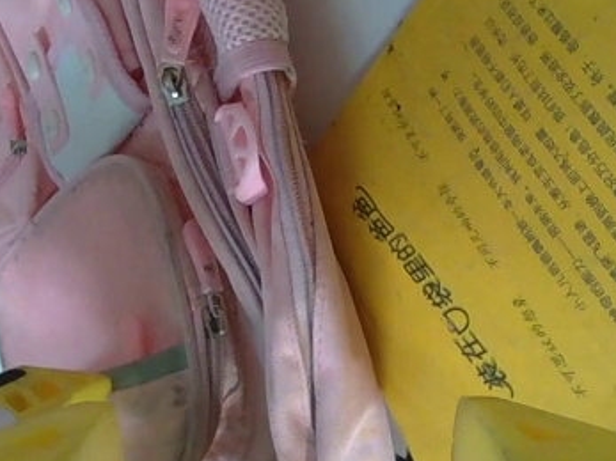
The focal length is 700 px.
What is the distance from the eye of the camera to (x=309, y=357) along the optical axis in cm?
25.0

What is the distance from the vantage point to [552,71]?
18.8cm

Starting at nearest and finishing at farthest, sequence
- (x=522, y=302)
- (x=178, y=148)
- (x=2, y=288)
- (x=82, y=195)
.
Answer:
1. (x=522, y=302)
2. (x=178, y=148)
3. (x=82, y=195)
4. (x=2, y=288)

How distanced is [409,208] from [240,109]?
65mm

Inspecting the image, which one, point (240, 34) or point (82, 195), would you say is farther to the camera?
point (82, 195)

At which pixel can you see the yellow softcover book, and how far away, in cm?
(590, 151), 18.3 cm

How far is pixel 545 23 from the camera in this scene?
188 millimetres

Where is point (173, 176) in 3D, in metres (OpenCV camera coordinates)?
(-0.055, -0.022, 0.284)

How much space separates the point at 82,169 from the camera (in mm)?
323

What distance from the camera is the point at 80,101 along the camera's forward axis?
310 mm

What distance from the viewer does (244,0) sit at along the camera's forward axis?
0.224m

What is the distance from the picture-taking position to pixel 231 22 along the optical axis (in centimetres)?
22.4

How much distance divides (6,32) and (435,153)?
0.254 meters

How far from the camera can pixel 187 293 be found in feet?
0.909

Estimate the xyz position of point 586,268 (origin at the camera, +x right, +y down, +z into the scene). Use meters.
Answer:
(0.073, 0.010, 0.188)

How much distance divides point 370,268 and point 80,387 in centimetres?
12.5

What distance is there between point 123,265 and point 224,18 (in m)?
0.118

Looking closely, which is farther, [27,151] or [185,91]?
[27,151]
